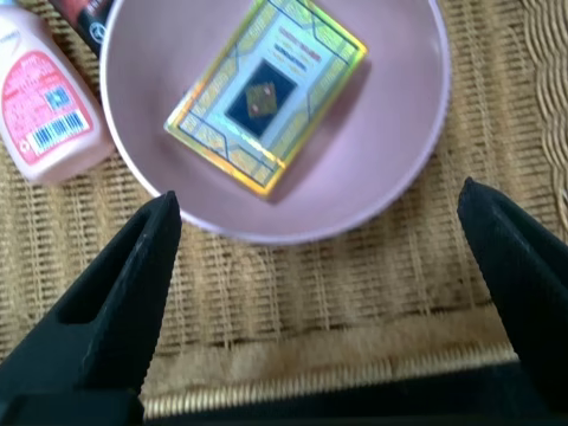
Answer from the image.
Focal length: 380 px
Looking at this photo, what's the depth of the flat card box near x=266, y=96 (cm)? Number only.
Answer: 19.6
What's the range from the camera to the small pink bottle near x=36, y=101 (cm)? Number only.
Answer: 20.1
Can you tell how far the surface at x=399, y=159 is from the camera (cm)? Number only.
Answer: 17.8
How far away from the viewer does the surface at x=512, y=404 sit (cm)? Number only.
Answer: 22.9
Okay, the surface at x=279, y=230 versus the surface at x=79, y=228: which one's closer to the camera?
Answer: surface at x=279, y=230
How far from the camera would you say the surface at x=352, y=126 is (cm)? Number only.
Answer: 22.3
